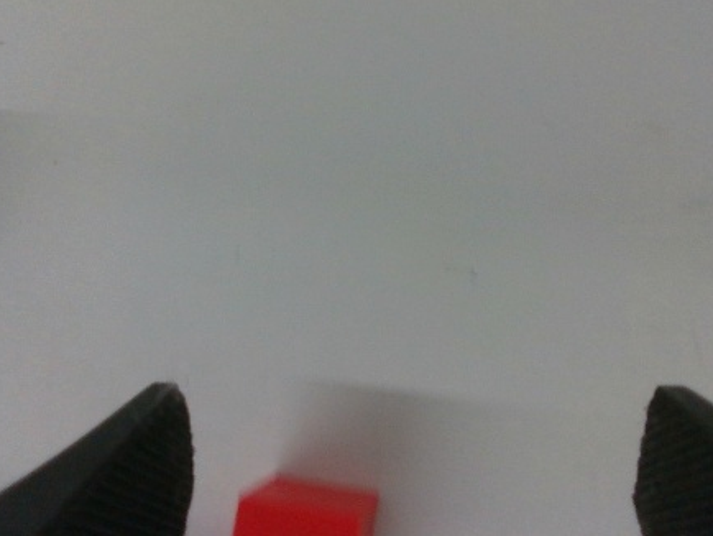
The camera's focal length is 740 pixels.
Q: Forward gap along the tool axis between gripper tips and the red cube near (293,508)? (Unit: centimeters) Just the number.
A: 14.6
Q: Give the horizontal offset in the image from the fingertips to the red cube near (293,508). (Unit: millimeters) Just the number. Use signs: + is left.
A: +41
